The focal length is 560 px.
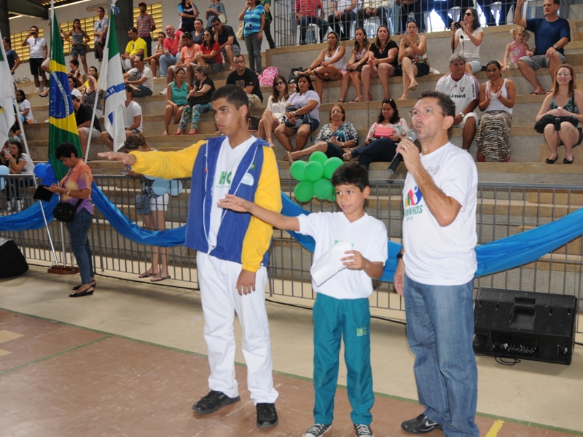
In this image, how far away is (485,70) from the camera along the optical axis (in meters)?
9.33

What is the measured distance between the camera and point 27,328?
5711mm

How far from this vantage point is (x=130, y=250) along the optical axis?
8.01 meters

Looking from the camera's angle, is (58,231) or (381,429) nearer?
(381,429)

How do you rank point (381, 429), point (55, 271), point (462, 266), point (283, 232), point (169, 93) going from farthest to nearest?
point (169, 93), point (55, 271), point (283, 232), point (381, 429), point (462, 266)

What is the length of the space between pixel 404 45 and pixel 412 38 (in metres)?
0.24

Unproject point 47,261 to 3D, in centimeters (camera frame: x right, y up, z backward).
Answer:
(-377, -67, -886)

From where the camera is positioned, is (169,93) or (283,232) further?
(169,93)

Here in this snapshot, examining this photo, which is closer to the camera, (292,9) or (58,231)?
(58,231)

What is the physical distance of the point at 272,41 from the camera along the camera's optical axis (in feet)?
42.6

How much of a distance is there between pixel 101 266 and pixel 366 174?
5.63m

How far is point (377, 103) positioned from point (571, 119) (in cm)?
311

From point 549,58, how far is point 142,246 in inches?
260

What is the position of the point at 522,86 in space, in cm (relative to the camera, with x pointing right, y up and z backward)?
(363, 208, -878)

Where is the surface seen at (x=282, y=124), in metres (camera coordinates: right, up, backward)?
(-0.15, 1.53, -9.19)

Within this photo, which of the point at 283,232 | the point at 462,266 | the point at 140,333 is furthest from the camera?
the point at 283,232

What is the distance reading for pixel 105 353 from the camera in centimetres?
493

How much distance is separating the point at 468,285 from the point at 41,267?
7351 millimetres

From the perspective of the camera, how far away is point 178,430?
355 centimetres

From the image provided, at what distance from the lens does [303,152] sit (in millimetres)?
8305

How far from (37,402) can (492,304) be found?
3.52 metres

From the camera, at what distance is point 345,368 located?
14.8ft

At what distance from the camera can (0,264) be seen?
782cm
